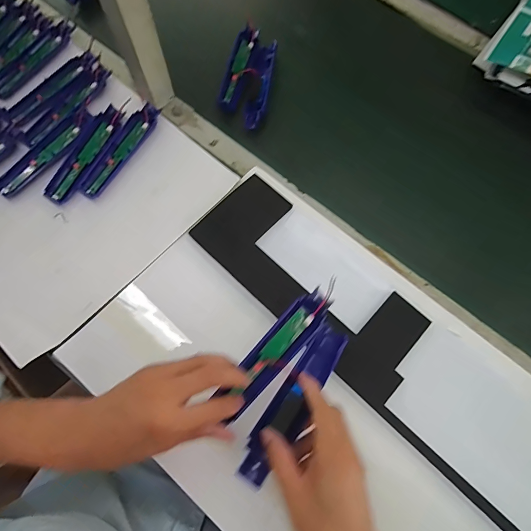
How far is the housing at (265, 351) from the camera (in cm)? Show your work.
Edges: (335, 279), (232, 393)
Real span ≈ 15.8 cm
Apparent span = sqrt((335 - 232)^2 + (393 - 279)^2) = 154 px
Focal length ≈ 360 px
Depth = focal length * real span / apparent span = 360 * 15.8 / 154 = 36.9 cm
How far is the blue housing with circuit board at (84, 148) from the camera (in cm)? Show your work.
Edges: (116, 110), (52, 201)
Real span ≈ 16.0 cm
Apparent span = sqrt((116 - 52)^2 + (201 - 110)^2) = 111 px
Depth = focal length * real span / apparent span = 360 * 16.0 / 111 = 51.9 cm
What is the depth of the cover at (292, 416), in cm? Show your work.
Edges: (340, 334), (246, 479)
Real span ≈ 17.0 cm
Apparent span = sqrt((340 - 246)^2 + (479 - 334)^2) = 173 px
Depth = focal length * real span / apparent span = 360 * 17.0 / 173 = 35.4 cm
